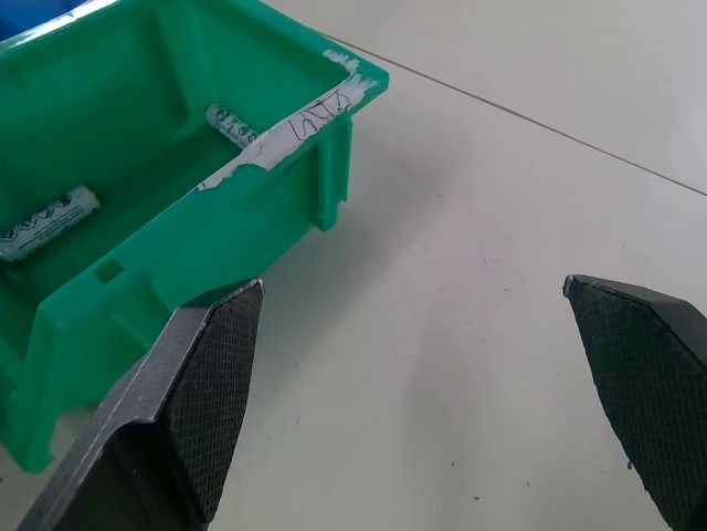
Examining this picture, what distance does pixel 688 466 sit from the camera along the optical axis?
0.065m

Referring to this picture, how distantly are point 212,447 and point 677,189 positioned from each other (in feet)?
0.950

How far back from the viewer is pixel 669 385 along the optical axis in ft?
0.223

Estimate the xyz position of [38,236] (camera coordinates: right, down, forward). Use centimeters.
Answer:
(-16.0, -1.5, 22.3)

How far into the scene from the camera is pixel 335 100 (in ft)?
0.571

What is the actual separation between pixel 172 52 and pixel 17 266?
0.143 m

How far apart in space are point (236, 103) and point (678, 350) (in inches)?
9.78

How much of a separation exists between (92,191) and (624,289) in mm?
261

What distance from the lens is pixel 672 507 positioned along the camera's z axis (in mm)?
68

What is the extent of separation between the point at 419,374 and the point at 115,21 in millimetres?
230

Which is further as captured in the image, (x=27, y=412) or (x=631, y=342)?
(x=27, y=412)

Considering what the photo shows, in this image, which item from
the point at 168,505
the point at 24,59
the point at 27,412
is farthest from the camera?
the point at 24,59

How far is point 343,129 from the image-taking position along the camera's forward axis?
0.187 meters

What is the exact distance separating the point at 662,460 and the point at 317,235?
0.174 meters

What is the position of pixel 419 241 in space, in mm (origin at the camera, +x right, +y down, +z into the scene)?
(37, -12, 224)

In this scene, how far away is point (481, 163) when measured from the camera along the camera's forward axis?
0.835 feet

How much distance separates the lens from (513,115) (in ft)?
0.912

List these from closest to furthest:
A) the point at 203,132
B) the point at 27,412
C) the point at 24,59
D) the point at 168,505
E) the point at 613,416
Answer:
the point at 168,505
the point at 613,416
the point at 27,412
the point at 24,59
the point at 203,132

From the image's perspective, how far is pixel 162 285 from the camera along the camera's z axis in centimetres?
15.3

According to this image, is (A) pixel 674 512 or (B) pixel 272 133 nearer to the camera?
(A) pixel 674 512

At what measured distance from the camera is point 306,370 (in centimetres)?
18.8

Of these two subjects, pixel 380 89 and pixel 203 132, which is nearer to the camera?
pixel 380 89

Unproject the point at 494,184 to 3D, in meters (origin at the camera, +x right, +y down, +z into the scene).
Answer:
(0.083, -0.046, 0.247)
